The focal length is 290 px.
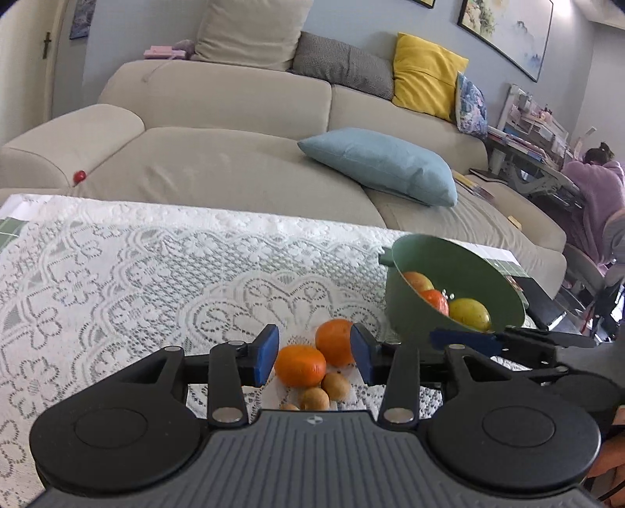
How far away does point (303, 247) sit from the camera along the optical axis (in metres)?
0.447

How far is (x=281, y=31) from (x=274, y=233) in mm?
1067

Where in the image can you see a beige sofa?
(234,101)

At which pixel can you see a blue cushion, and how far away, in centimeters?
(383, 168), 72.5 centimeters

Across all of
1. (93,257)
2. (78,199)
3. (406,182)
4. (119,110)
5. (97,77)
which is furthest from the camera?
(97,77)

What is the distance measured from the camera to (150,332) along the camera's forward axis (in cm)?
25.1

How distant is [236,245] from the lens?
1.343ft

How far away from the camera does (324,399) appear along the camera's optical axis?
0.222 meters

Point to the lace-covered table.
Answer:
(136, 274)

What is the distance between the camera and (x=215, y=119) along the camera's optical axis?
100.4 cm

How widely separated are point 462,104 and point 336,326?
4.930 ft

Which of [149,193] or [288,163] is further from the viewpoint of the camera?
[288,163]

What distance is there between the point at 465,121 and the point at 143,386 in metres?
1.643

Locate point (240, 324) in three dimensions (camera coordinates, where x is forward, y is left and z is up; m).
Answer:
(0.297, 0.077, -0.066)

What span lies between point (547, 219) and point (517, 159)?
0.537 m

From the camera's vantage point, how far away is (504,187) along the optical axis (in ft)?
4.098

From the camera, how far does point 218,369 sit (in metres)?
0.081

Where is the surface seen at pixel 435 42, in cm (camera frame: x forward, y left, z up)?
(114.7, -65.8, 118.2)

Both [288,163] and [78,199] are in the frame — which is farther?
[288,163]

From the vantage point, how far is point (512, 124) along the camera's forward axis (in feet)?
4.747
